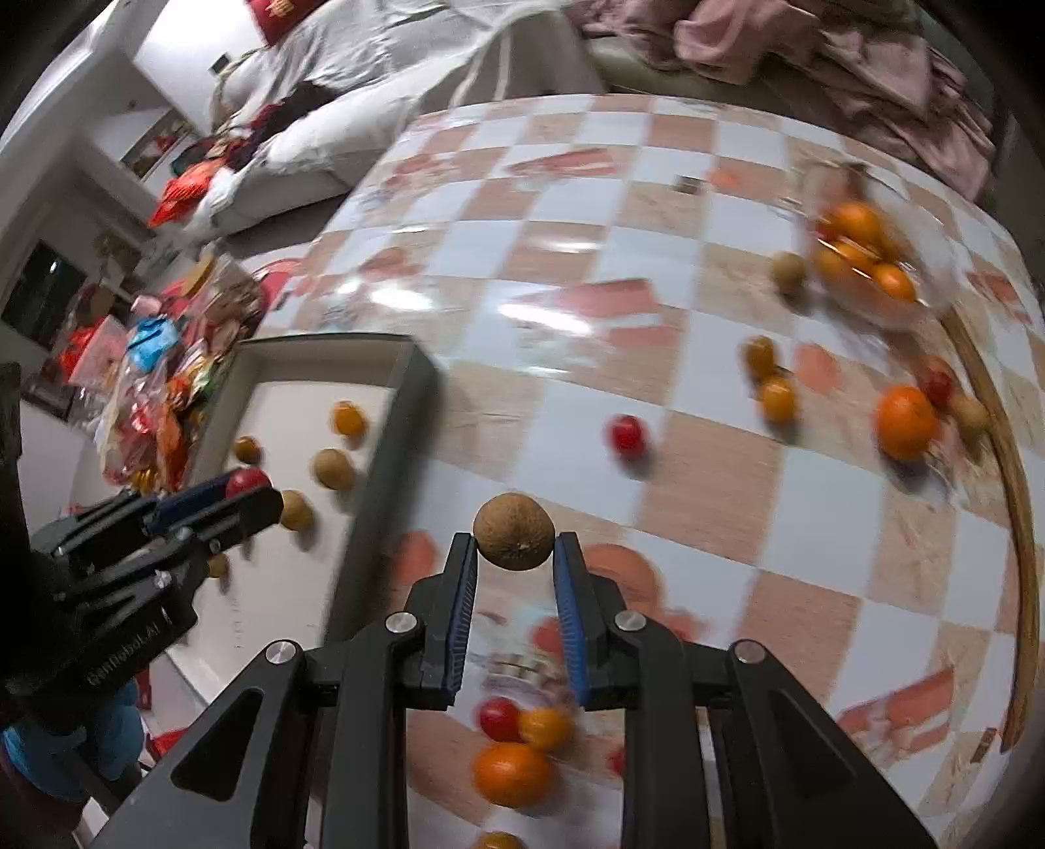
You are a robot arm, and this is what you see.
Question: Give a pixel on an orange, and its distance along the optical axis in cm. If it isn't there, say 'N/A'.
Answer: (512, 774), 13 centimeters

Question: Find a red tomato and give the pixel. If it isn't there, say 'N/A'.
Answer: (626, 433)

Question: Estimate how far from the lens the tray is. Roughly is fine. Reply in plain English. If it isn't there, say 'N/A'.
Answer: The tray lies at roughly 21 centimeters from the camera.

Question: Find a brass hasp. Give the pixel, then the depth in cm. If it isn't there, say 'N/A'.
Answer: N/A

